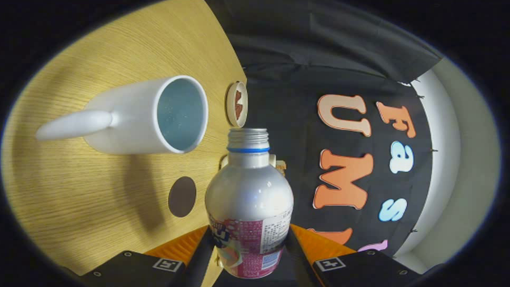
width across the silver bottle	2.5 inches
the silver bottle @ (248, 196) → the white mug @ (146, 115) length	3.5 inches
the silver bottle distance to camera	4.1 inches
